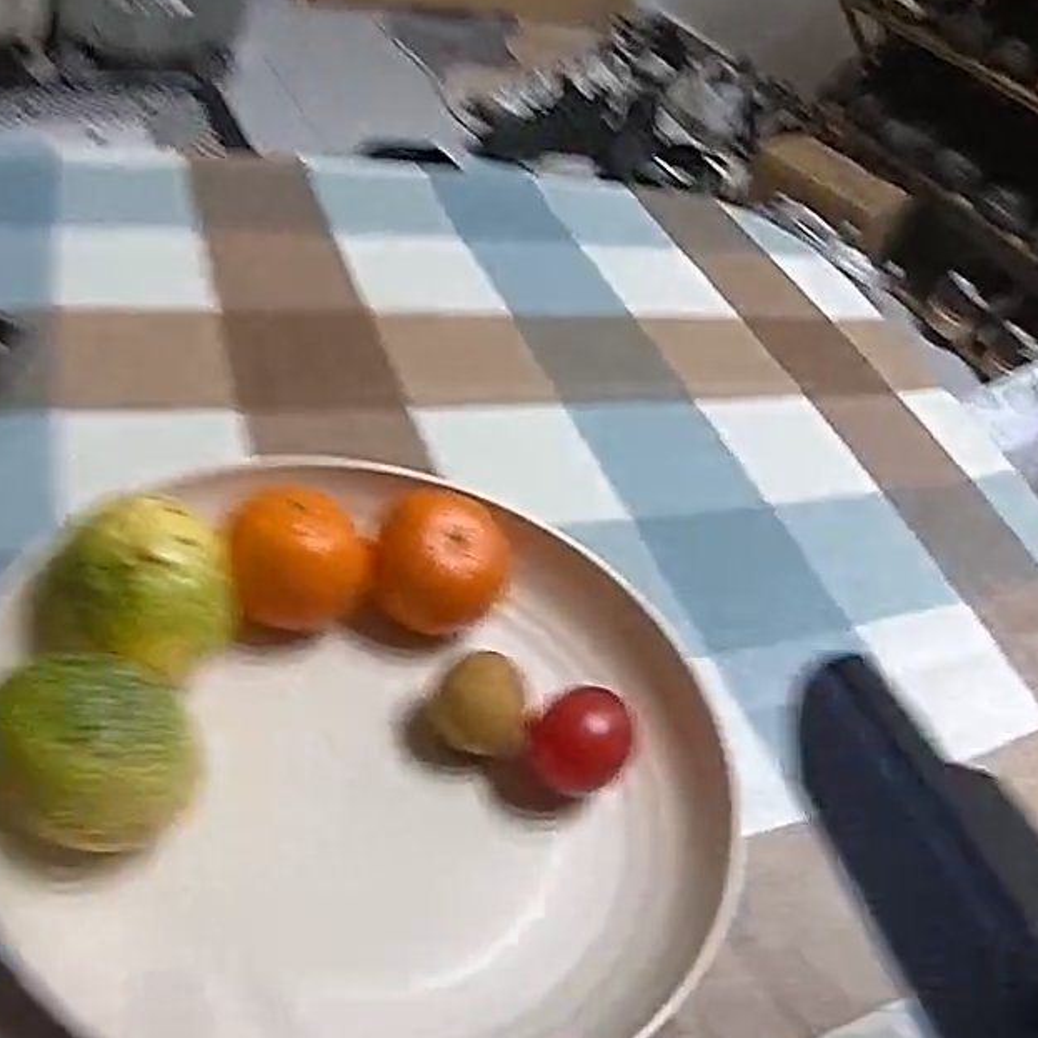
Reading the photo row by row from the top, which of the tomato seen at (x=582, y=735) or the orange seen at (x=444, y=563) would you reach first?
Answer:
The orange
A graduated filter darkens the photo progressively toward its top edge. Which of the orange seen at (x=444, y=563) or the tomato seen at (x=582, y=735) gets darkened more?
Answer:
The orange
